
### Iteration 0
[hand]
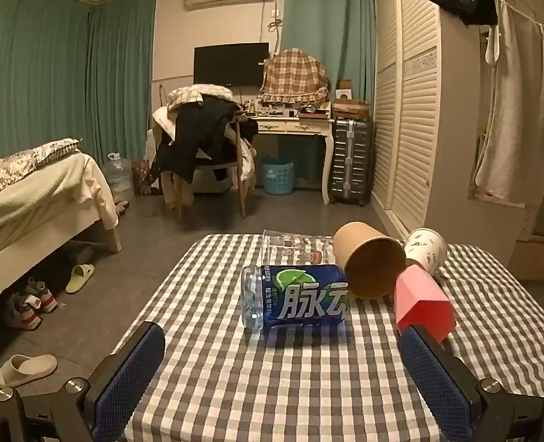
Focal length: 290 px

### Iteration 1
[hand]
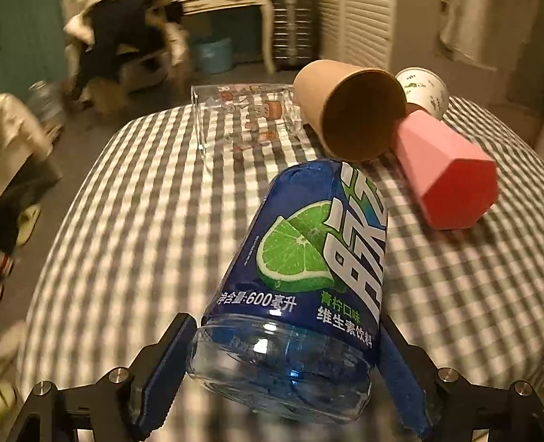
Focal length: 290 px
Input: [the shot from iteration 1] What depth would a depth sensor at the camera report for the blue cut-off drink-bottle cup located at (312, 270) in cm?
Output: 9.4 cm
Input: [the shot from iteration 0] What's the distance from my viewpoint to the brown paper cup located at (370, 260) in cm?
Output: 37.4 cm
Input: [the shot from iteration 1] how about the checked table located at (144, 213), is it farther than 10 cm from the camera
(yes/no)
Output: yes
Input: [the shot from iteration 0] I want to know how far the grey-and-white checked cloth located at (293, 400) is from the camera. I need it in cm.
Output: 21.0 cm
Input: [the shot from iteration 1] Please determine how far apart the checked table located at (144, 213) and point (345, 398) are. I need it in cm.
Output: 19.9 cm
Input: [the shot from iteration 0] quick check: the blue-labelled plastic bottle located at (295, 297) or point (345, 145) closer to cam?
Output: the blue-labelled plastic bottle located at (295, 297)
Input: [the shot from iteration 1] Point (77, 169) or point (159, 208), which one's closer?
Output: point (159, 208)
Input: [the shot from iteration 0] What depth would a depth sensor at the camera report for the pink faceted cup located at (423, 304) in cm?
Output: 24.4 cm
